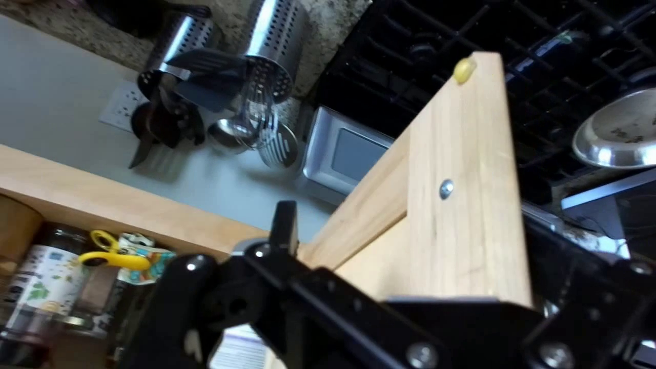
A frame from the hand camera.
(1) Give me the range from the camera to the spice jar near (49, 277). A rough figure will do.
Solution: 42 centimeters
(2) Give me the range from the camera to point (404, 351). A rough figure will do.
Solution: 7 centimeters
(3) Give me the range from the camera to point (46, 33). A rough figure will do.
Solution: 74 centimeters
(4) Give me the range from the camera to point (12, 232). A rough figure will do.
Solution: 39 centimeters
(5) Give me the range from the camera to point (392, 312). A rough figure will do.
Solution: 8 centimeters
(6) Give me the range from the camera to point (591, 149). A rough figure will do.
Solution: 86 centimeters
